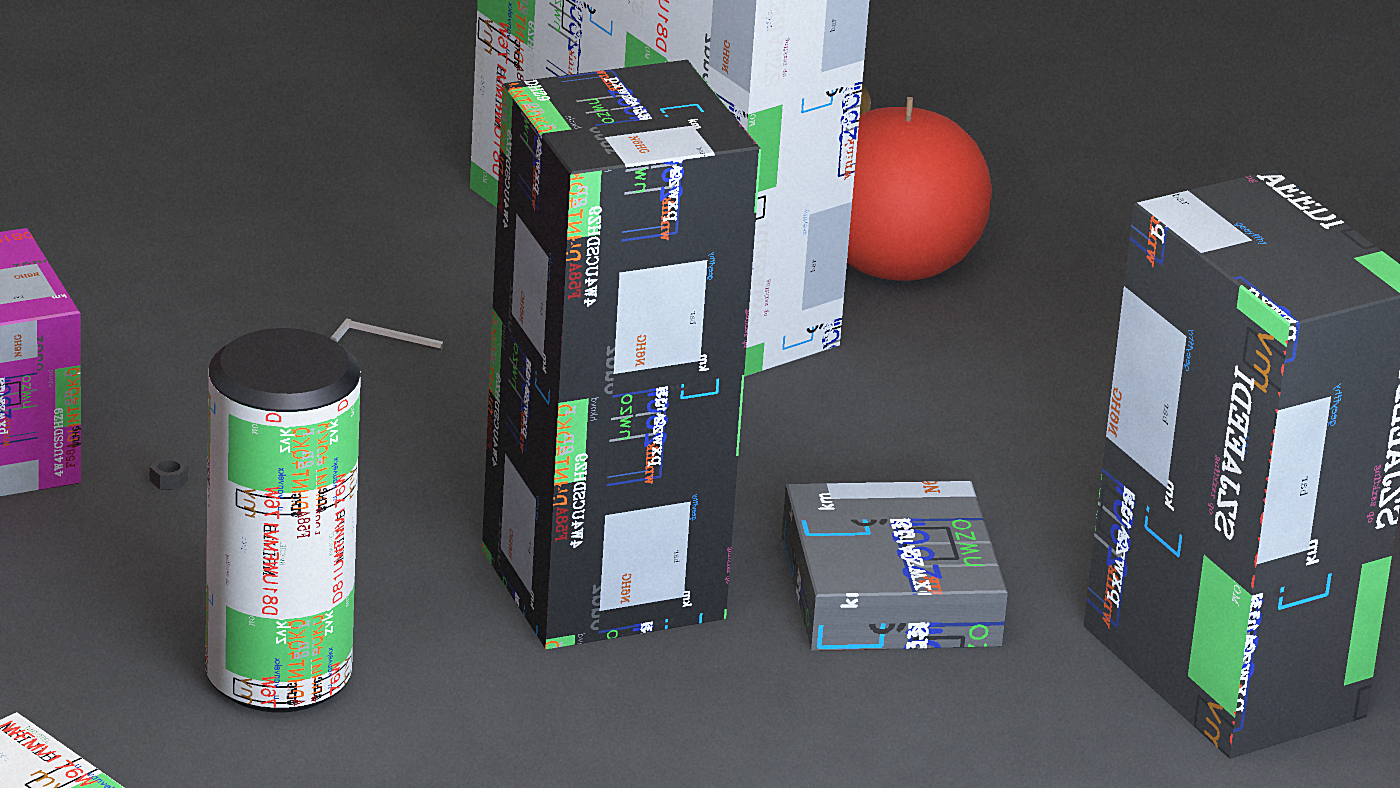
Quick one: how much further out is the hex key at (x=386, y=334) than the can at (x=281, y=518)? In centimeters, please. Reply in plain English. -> Measured from the camera, the hex key at (x=386, y=334) sits behind the can at (x=281, y=518) by 28 cm.
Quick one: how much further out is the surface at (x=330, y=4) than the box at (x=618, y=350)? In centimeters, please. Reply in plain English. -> Measured from the camera, the surface at (x=330, y=4) sits behind the box at (x=618, y=350) by 50 cm.
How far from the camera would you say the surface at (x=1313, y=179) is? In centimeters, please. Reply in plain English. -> The camera's distance to the surface at (x=1313, y=179) comes out to 220 cm.
